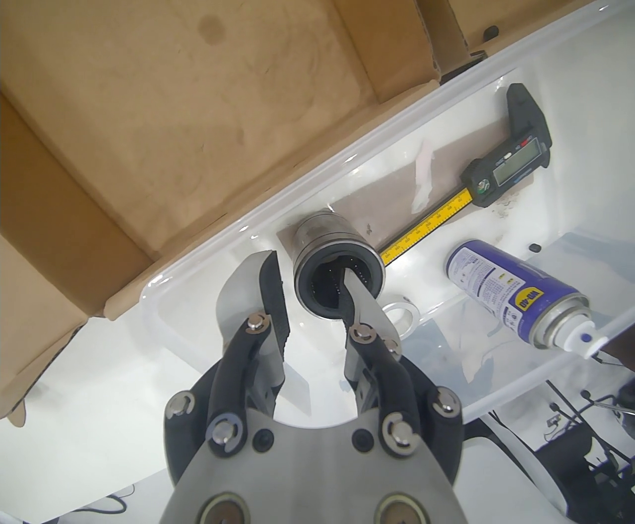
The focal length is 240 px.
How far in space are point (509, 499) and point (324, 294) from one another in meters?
0.47

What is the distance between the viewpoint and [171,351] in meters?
0.11

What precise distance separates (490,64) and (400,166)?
101 mm

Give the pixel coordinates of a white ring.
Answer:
[400, 315]

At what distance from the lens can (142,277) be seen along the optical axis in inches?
5.70

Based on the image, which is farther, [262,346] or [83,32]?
[83,32]

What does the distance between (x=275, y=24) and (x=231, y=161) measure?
8.4 cm

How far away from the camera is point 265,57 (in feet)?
0.46

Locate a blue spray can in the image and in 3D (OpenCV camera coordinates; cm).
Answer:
(515, 298), at (13.4, 1.8, 14.9)

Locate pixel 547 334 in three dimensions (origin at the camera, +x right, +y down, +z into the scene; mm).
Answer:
(142, 38, 133)

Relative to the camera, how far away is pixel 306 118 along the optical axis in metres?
0.16

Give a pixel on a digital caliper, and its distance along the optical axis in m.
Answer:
(511, 163), 0.166 m

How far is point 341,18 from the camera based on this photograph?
5.29 inches

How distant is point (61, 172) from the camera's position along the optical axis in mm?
148

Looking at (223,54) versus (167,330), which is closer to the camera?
(167,330)

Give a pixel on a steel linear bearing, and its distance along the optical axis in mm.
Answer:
(333, 237), 127 mm

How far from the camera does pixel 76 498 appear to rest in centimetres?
33.9

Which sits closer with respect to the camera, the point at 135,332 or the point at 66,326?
the point at 66,326

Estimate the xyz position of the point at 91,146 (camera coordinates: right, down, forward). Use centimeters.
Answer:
(-14.7, -8.4, 14.9)

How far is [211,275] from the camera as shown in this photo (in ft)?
0.65

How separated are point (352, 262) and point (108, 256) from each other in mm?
160
